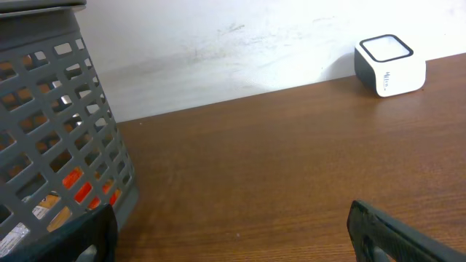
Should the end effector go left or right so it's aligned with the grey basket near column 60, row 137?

Left.

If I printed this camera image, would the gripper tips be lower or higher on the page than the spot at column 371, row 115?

Lower.

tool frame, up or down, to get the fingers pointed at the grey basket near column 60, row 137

Down.

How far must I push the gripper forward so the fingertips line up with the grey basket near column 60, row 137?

Around 0.143 meters.

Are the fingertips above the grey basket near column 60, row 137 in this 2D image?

No.

